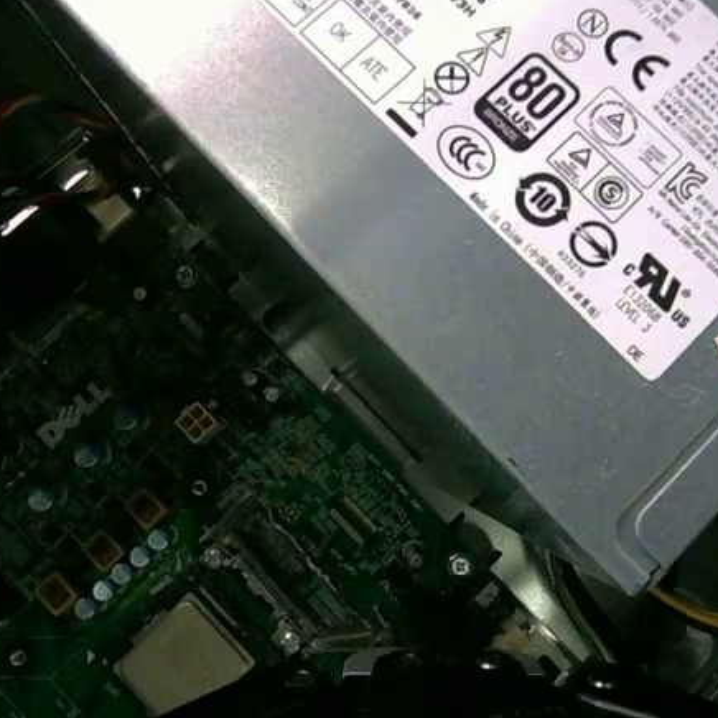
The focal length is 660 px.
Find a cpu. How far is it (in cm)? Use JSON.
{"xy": [185, 656], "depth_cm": 19.9}
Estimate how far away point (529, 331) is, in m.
0.078
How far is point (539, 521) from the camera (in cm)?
8.7
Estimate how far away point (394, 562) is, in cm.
21.2
